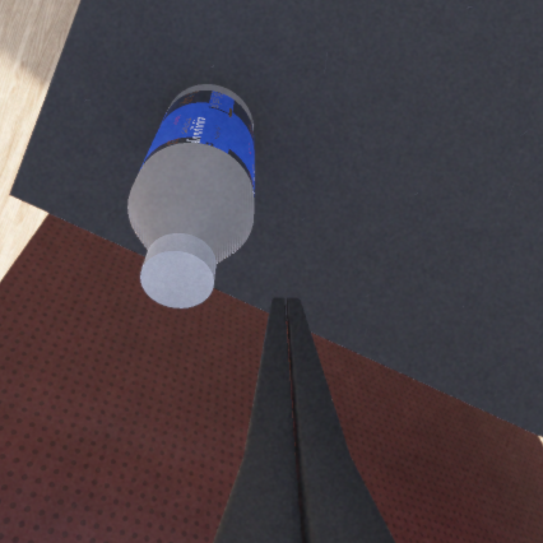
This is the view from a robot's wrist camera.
**Distance, please: fingertips to the bottle. Use inches. No need to be exact. Just the number.**
3

**Side of the point at (x=148, y=287) with respect to the end effector: left or right?**
left

**How much farther forward along the gripper's pointing direction is the point at (x=13, y=538) than the fingertips? Use inches. No need to be exact. Just the number.**
3

**left/right distance from the fingertips to the point at (x=13, y=538)
Use inches. No need to be exact. Just the number. Positive means left.**
9

